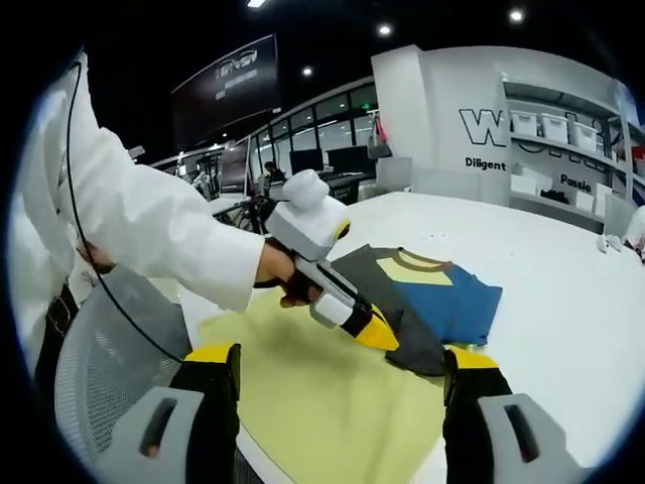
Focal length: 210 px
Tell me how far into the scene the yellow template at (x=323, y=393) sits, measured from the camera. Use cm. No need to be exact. Approximately 19 centimetres.
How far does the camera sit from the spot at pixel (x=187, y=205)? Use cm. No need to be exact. I'd say 18 centimetres.
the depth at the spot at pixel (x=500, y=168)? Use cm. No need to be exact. Roughly 176 centimetres.
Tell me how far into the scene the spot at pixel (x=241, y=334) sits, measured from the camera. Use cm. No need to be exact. Looks like 28 centimetres.
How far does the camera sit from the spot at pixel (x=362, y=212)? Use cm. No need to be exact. Approximately 84 centimetres.
